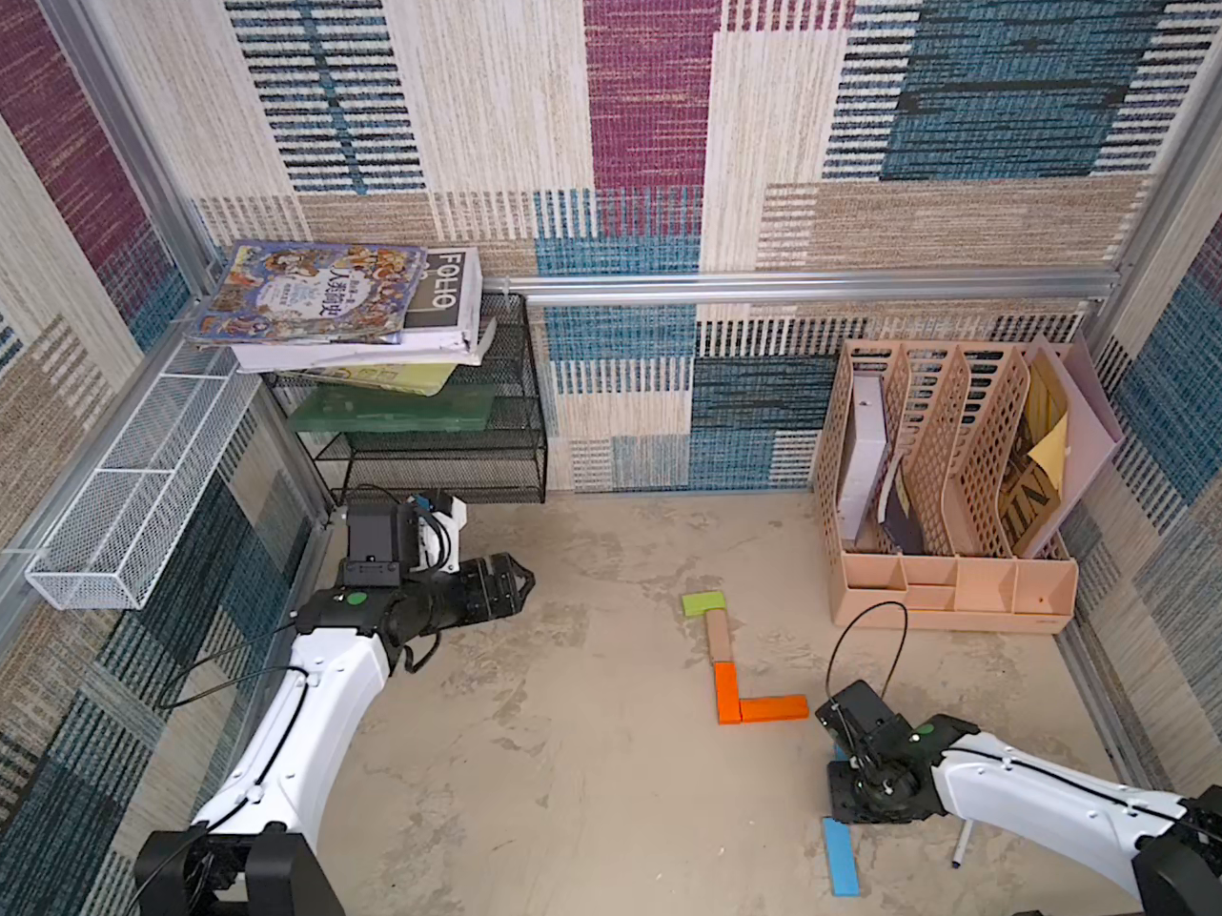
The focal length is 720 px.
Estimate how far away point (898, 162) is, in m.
0.856
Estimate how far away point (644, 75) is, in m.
0.773
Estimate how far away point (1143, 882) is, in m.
0.446
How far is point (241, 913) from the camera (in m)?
0.456
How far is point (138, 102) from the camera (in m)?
0.787
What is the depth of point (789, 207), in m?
0.896
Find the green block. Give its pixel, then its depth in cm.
(695, 604), 107.4 cm
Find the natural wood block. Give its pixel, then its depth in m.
(716, 619), 1.057 m
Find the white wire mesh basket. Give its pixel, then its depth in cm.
(107, 554), 71.1 cm
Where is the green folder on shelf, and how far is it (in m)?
(346, 407), 0.995 m
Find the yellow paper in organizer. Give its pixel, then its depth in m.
(1050, 453), 0.914 m
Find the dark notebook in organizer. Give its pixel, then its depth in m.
(908, 531), 1.125 m
